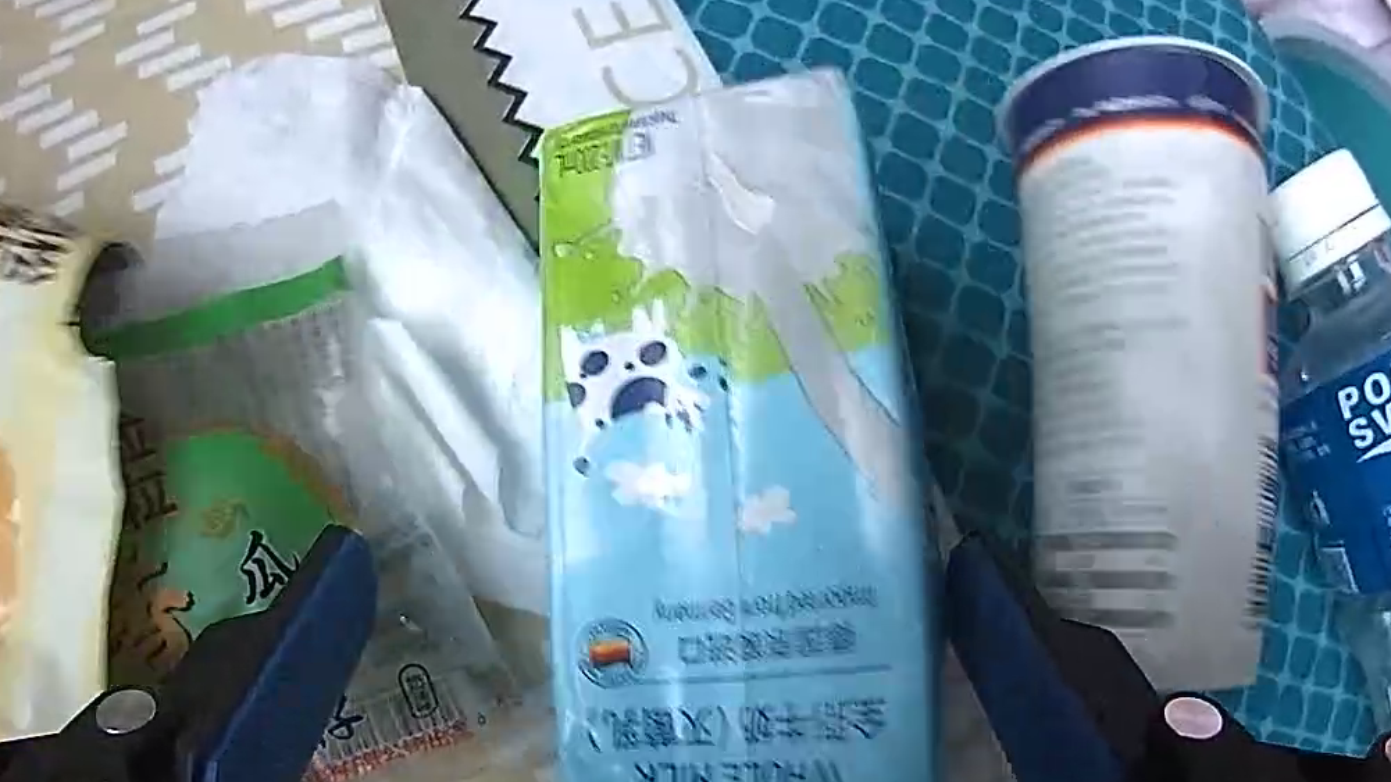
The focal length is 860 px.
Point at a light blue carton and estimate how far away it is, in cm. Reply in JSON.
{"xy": [735, 493], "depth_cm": 9.5}
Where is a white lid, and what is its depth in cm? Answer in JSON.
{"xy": [1330, 211], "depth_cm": 13.6}
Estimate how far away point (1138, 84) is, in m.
0.118
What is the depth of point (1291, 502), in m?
0.156
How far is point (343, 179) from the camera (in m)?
0.155
